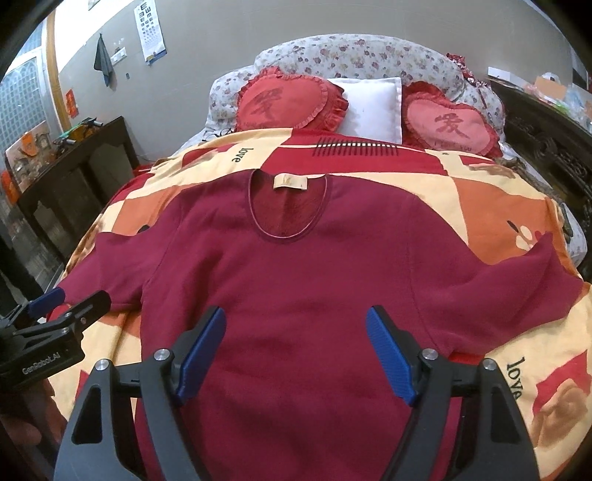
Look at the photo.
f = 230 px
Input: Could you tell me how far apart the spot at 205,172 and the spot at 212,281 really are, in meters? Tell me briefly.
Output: Going straight from the spot at 205,172 to the spot at 212,281 covers 0.225 meters.
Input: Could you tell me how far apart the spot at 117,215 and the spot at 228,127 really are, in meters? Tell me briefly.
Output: Going straight from the spot at 117,215 to the spot at 228,127 covers 0.666 meters.
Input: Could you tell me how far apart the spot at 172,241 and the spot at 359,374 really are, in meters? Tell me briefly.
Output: Going straight from the spot at 172,241 to the spot at 359,374 covers 0.285 meters.
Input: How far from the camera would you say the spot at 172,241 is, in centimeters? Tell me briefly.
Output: From where the picture was taken, the spot at 172,241 is about 29.0 centimeters away.
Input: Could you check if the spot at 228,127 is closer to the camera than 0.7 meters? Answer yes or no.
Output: no
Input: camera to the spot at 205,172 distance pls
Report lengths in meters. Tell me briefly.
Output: The camera is separated from the spot at 205,172 by 0.379 meters.
